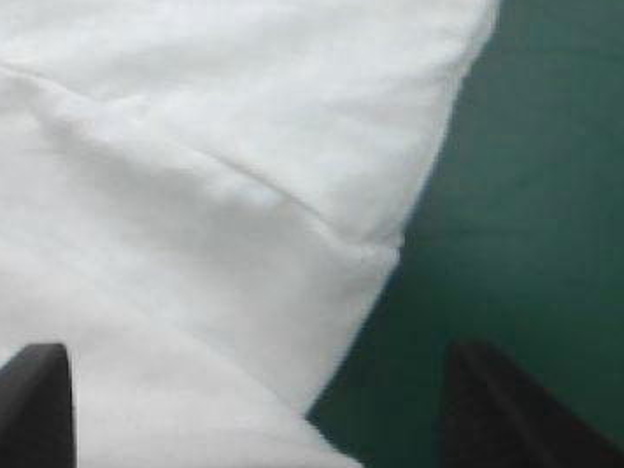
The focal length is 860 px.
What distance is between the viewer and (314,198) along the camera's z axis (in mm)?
183

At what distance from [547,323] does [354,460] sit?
5.1 cm

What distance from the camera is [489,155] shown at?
18.9 centimetres

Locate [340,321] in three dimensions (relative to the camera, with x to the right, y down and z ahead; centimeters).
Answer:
(0.6, 1.9, 18.9)

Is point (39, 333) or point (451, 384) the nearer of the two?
point (451, 384)

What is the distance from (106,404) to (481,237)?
0.289ft

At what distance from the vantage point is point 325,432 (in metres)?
0.194

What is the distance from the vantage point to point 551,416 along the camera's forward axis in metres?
0.098

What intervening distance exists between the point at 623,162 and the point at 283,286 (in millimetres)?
76

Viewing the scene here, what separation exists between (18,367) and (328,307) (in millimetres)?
91

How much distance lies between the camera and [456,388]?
0.375ft

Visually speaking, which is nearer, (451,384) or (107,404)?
(451,384)

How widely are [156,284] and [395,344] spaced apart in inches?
2.11

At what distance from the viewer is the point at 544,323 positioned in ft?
0.627

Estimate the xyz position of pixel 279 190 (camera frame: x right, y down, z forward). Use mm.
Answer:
(-7, -9, 182)

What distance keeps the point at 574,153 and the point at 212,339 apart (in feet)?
0.283

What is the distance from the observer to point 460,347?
0.117 m

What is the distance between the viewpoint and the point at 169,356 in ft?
0.612

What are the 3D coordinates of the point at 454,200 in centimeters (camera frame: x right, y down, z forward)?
(3.1, -0.7, 19.0)

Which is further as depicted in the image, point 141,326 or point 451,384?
point 141,326

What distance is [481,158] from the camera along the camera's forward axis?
0.620 feet
